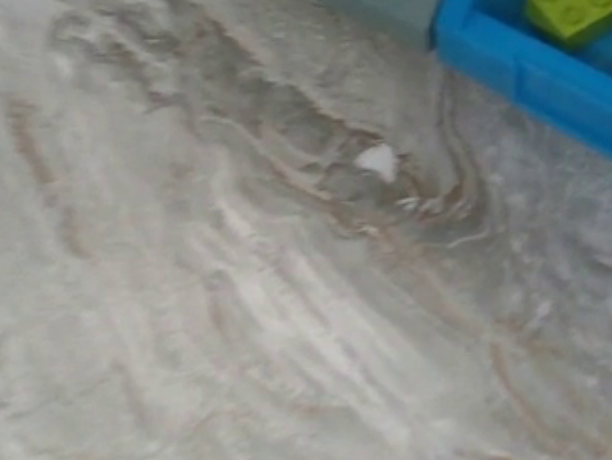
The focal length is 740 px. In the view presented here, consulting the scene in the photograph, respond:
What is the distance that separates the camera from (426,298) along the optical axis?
35.0 centimetres

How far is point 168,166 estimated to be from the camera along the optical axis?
39.6cm

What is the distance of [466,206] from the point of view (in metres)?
0.362

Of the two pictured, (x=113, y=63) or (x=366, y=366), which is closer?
(x=366, y=366)

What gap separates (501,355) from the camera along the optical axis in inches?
13.23

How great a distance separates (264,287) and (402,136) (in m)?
0.103

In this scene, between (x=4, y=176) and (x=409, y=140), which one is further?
(x=4, y=176)

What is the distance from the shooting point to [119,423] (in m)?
0.353

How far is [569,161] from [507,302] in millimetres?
75

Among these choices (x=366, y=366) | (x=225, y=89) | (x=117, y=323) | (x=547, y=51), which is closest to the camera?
(x=547, y=51)

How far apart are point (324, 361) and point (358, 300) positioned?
3.3 centimetres

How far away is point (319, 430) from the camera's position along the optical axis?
0.338 metres

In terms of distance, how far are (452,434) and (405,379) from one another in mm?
30

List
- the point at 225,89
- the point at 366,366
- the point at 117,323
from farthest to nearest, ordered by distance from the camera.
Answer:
the point at 225,89, the point at 117,323, the point at 366,366

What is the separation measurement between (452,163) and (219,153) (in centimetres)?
12.1

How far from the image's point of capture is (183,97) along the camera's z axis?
0.410 m

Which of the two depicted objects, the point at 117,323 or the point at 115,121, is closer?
the point at 117,323

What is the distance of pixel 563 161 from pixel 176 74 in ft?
0.691

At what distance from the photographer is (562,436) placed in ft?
1.055

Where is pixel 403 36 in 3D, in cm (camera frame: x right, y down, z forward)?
(4.6, -9.3, 35.9)

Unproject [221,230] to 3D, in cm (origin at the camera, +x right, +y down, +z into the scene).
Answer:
(-4.4, 0.0, 37.9)

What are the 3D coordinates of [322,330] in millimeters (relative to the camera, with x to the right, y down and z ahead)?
(7, 48, 353)

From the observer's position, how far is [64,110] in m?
0.421
